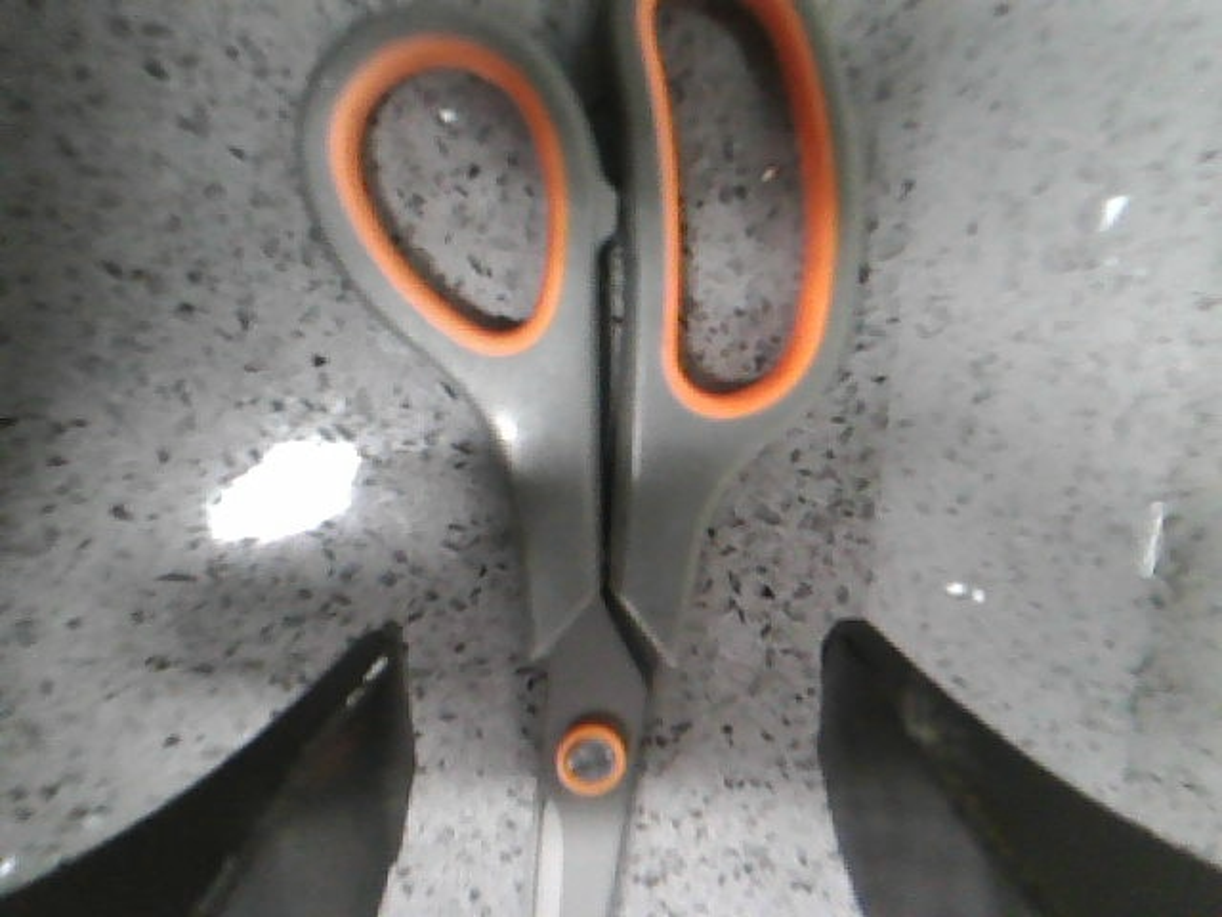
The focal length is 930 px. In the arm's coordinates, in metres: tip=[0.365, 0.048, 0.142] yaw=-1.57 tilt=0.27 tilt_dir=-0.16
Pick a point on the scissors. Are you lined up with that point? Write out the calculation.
Scissors: at (608, 583)
Spot straight below the gripper: (614, 636)
Gap right in the image ~ -0.001 m
Gap up in the image ~ 0.008 m
Image right, in the arm's axes = (cos(yaw), sin(yaw)) = (cos(-1.57), sin(-1.57)) = (0.001, -1.000)
Image up, in the arm's axes = (-sin(yaw), cos(yaw)) = (1.000, 0.001)
Move = gap right * image right + gap up * image up = -0.001 * (0.001, -1.000) + 0.008 * (1.000, 0.001) = (0.008, 0.001) m
New position = tip + move = (0.365, 0.048) + (0.008, 0.001) = (0.373, 0.049) m
Length of the move = sqrt(0.008**2 + 0.001**2) = 0.008 m
Lined up (within 0.02 m)? 0.008 < 0.02, so yes
